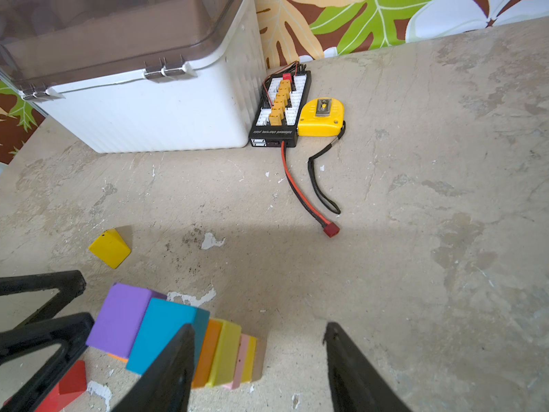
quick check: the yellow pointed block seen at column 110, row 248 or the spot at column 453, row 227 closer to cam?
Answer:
the spot at column 453, row 227
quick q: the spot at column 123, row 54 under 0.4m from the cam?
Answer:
yes
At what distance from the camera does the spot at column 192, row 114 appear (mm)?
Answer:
~292mm
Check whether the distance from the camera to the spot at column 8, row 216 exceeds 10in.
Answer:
yes
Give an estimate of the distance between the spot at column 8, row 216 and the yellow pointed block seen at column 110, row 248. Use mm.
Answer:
~302mm
